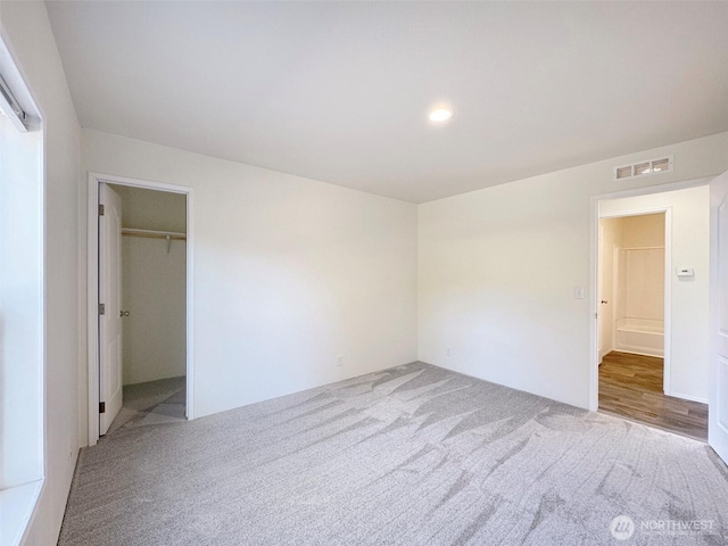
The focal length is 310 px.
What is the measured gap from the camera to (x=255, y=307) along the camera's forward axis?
3314 mm

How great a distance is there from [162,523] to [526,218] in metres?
4.11

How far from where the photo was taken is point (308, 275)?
12.3 ft

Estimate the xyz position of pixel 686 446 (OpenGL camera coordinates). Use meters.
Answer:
(2.54, -1.37, -2.45)

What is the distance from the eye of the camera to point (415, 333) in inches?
194

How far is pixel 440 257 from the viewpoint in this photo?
4.61 meters

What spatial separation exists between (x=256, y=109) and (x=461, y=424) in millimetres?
3066

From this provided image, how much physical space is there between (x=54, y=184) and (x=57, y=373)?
97 centimetres

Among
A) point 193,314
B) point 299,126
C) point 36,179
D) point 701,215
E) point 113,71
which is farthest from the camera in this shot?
point 701,215

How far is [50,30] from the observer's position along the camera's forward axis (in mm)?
1448

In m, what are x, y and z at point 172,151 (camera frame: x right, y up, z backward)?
(-1.75, 1.11, -2.84)

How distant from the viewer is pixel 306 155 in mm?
2977

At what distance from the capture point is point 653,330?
17.9 ft

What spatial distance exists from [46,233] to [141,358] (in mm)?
3161

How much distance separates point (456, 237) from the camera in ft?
14.4

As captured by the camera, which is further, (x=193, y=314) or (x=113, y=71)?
(x=193, y=314)

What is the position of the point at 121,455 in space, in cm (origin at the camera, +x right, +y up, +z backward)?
(-181, -136, -232)

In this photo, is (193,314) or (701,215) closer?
(193,314)

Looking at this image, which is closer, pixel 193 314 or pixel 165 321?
pixel 193 314

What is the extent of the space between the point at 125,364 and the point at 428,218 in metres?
4.48

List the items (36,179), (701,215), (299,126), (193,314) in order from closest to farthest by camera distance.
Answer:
(36,179) < (299,126) < (193,314) < (701,215)

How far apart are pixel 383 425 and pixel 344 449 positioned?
1.66 feet

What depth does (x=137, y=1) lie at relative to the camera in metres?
1.31
